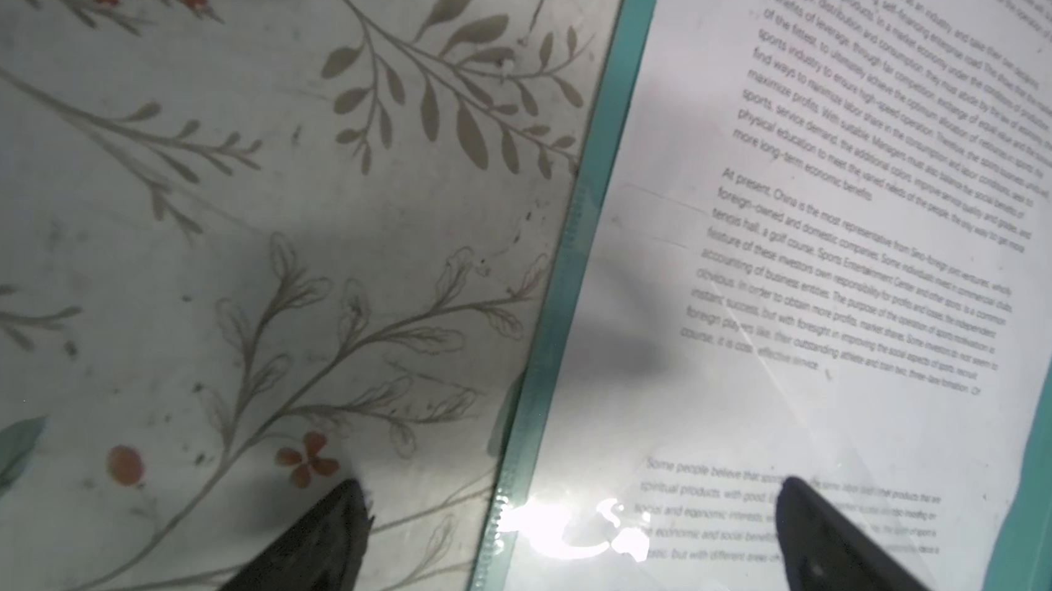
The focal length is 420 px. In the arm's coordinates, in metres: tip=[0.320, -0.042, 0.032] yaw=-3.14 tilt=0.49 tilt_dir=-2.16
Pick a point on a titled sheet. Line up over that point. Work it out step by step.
Titled sheet: pixel (901, 72)
Where the gripper would land: (546, 463)
Gap right in the image ≈ 0.119 m
Gap up in the image ≈ 0.107 m
Image right, in the arm's axes = (cos(yaw), sin(yaw)) = (cos(-3.14), sin(-3.14)) = (-1.000, -0.002)
Image up, in the arm's axes = (-sin(yaw), cos(yaw)) = (0.002, -1.000)
Move = gap right · image right + gap up · image up = 0.119 · (-1.000, -0.002) + 0.107 · (0.002, -1.000) = (-0.119, -0.107) m
New position = tip + move = (0.320, -0.042) + (-0.119, -0.107) = (0.201, -0.149) m
Distance to move = √((-0.119)² + (-0.107)²) = 0.160 m
Lined up before the move (within 0.02 m)? 0.160 ≥ 0.02, so no
